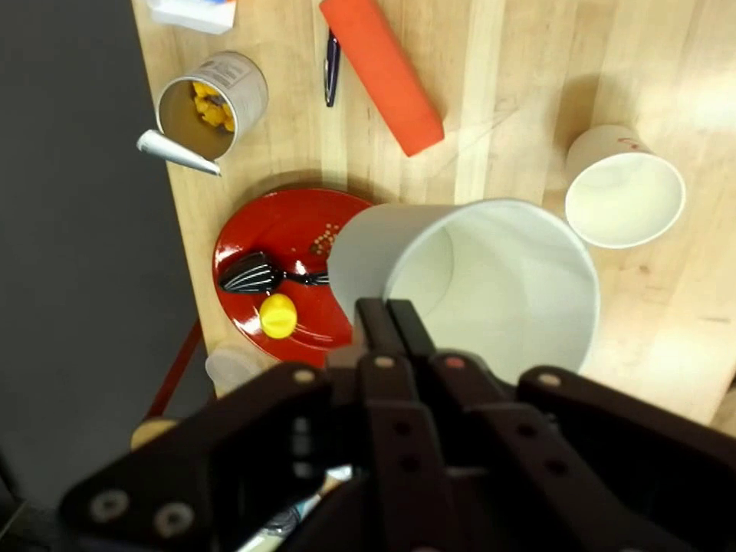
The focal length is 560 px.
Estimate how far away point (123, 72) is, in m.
1.714
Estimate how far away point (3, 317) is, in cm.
258.1
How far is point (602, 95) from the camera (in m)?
0.459
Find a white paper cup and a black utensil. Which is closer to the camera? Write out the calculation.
White paper cup: pixel (625, 196), depth ≈ 46.7 cm
Black utensil: pixel (251, 277), depth ≈ 63.5 cm
Comparison: 46.7 < 63.5
Closer: white paper cup
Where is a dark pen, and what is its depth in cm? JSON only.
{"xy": [333, 58], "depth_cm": 49.4}
